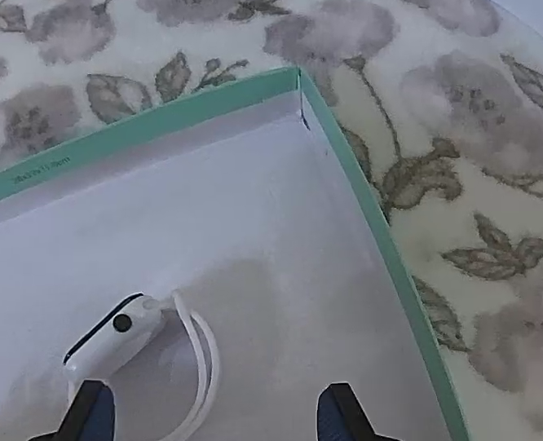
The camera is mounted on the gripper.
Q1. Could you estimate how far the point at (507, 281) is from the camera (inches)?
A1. around 7.2 inches

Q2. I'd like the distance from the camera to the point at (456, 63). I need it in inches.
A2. around 9.0 inches

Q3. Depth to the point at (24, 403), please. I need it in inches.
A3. around 6.7 inches

